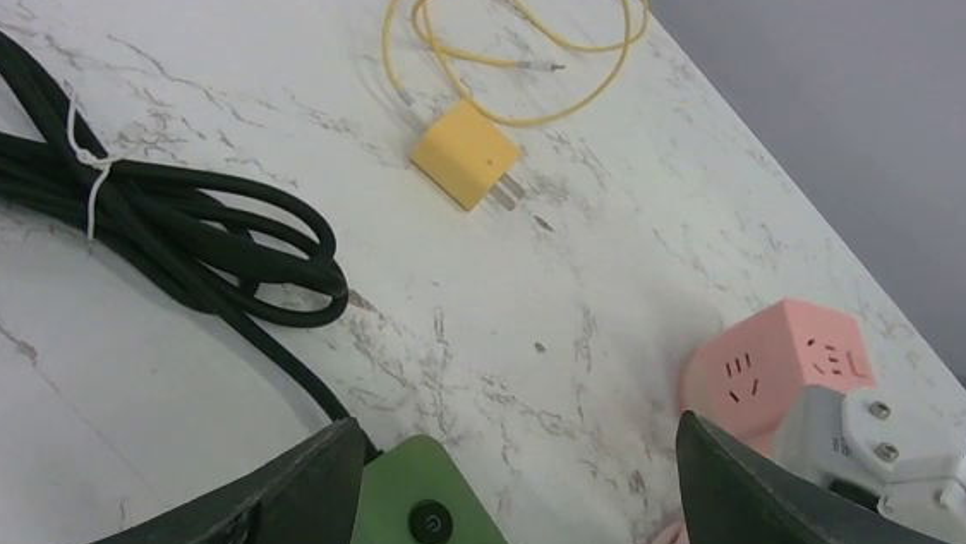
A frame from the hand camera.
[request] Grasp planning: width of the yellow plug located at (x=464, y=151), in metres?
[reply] 0.042 metres
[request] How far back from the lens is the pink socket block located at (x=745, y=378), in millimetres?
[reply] 333 millimetres
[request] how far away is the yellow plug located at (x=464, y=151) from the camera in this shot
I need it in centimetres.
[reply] 33.4 centimetres
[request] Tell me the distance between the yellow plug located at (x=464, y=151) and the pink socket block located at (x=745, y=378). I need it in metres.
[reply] 0.179 metres
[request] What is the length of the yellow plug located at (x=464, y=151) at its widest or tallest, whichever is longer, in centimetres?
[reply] 5.9 centimetres
